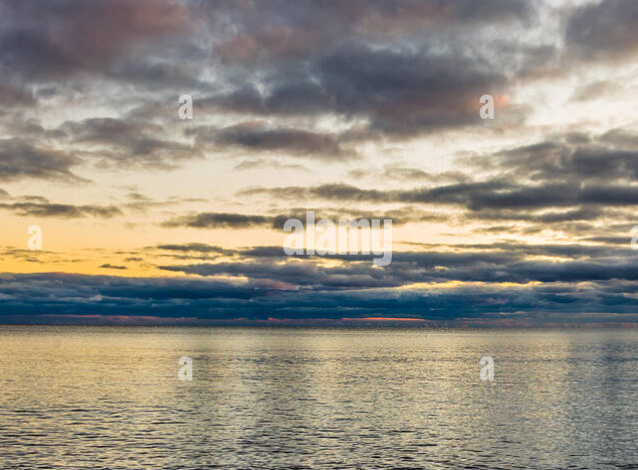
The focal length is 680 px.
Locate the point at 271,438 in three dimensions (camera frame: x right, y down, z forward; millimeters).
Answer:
(-3975, 17356, 56390)

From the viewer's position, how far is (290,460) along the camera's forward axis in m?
46.7

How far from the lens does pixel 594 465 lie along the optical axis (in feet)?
149

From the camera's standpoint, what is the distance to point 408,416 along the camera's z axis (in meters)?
71.4

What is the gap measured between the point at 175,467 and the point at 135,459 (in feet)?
15.4

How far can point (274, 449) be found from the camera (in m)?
51.1

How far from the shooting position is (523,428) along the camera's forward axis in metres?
62.4

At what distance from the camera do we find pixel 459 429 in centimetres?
6155

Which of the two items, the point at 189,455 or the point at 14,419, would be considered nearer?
the point at 189,455

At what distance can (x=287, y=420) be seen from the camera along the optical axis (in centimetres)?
6802

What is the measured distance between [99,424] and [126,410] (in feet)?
37.8

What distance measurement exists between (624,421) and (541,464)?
26591mm

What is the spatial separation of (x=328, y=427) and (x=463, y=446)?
14888mm

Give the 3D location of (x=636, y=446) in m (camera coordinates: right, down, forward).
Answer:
(25.55, 17.07, 52.60)

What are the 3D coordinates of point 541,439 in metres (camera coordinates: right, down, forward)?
(18.99, 17.55, 56.16)

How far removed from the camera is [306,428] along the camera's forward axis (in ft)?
204

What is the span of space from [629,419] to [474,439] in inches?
899

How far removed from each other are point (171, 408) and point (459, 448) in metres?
38.2

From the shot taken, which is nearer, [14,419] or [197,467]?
[197,467]

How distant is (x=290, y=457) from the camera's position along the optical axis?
47868 millimetres
